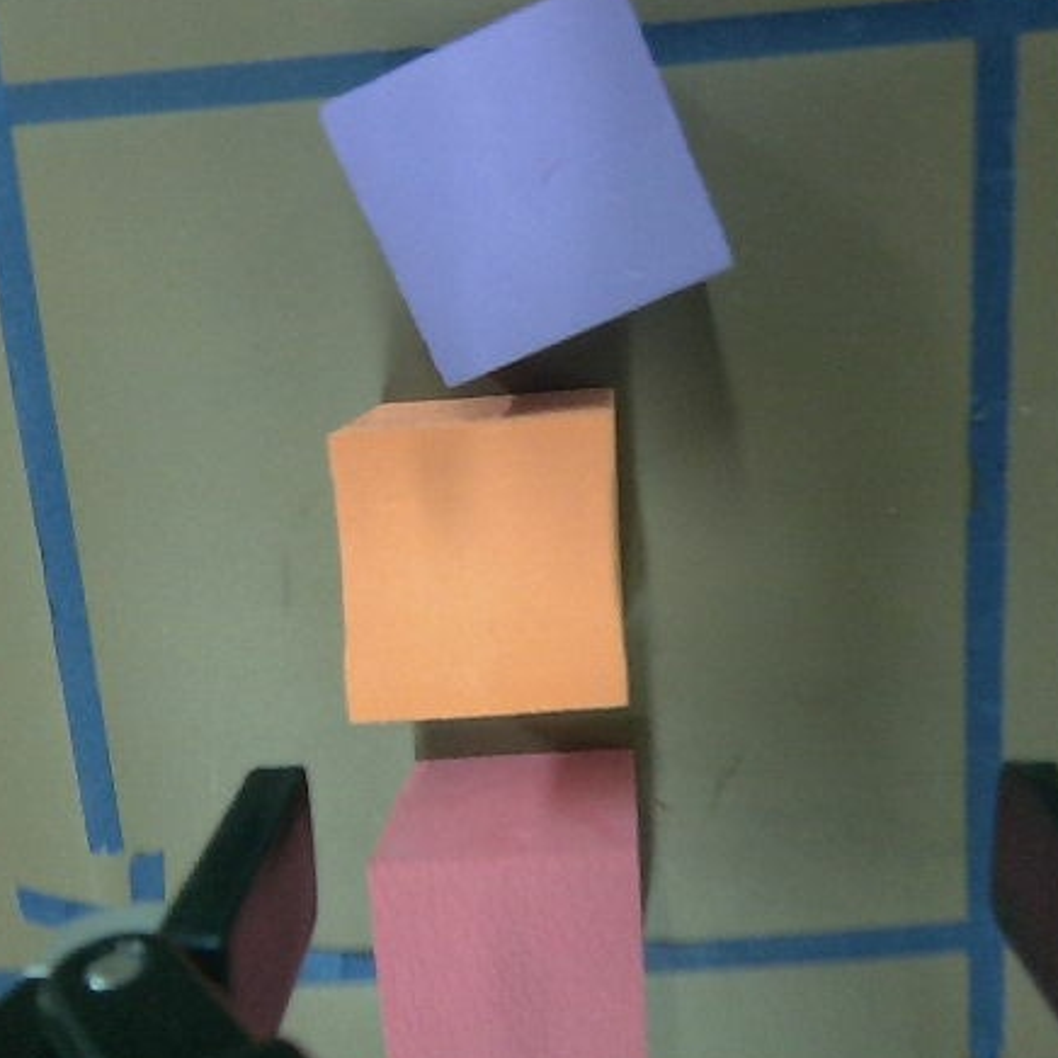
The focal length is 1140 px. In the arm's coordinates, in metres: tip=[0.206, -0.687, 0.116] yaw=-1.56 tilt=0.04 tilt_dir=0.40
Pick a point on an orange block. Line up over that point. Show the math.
Orange block: at (471, 501)
Spot straight below the gripper: (635, 567)
Offset right in the picture ~ -0.034 m
Offset up in the picture ~ 0.027 m
Picture right, in the arm's axes = (cos(yaw), sin(yaw)) = (cos(-1.56), sin(-1.56)) = (0.011, -1.000)
Picture up, in the arm's axes = (-sin(yaw), cos(yaw)) = (1.000, 0.011)
Move = offset right * picture right + offset up * picture up = -0.034 * (0.011, -1.000) + 0.027 * (1.000, 0.011) = (0.027, 0.034) m
Target = tip + move = (0.206, -0.687) + (0.027, 0.034) = (0.233, -0.653) m
Distance to move = sqrt(0.027**2 + 0.034**2) = 0.043 m
Lined up before the move (within 0.02 m)? 0.043 >= 0.02, so no
